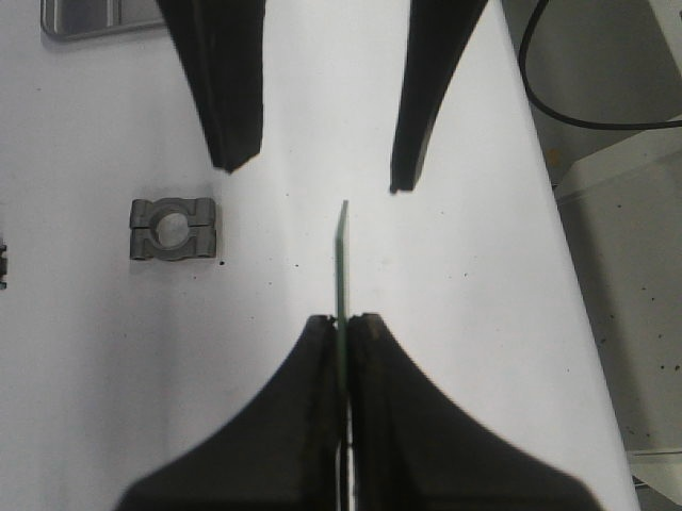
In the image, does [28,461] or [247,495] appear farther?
[28,461]

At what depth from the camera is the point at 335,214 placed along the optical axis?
0.33 metres

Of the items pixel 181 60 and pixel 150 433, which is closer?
pixel 181 60

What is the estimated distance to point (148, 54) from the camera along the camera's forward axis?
376 millimetres

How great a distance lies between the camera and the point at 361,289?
32.0cm

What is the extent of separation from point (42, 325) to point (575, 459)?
0.32m

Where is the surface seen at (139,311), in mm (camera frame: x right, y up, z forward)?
(-126, -49, 327)

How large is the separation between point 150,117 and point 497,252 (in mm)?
248

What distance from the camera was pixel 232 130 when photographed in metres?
0.14

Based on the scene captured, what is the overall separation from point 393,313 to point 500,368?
6.8 cm

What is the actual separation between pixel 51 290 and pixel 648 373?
638mm

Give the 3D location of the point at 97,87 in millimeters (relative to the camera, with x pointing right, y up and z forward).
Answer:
(-173, 102, 373)

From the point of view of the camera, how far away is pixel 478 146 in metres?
0.34

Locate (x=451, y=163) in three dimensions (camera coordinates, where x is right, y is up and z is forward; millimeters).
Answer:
(70, 44, 337)

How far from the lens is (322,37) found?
0.37 metres

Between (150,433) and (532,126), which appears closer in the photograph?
(150,433)

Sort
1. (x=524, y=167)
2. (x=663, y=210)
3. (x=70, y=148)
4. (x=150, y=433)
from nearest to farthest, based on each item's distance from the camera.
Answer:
(x=150, y=433)
(x=524, y=167)
(x=70, y=148)
(x=663, y=210)

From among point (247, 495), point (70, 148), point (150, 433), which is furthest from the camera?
point (70, 148)

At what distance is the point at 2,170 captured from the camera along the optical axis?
361 mm

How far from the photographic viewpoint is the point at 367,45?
36.5 centimetres

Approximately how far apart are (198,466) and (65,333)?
12.20 inches

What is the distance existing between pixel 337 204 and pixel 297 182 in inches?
1.20

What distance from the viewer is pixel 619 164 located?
672 millimetres
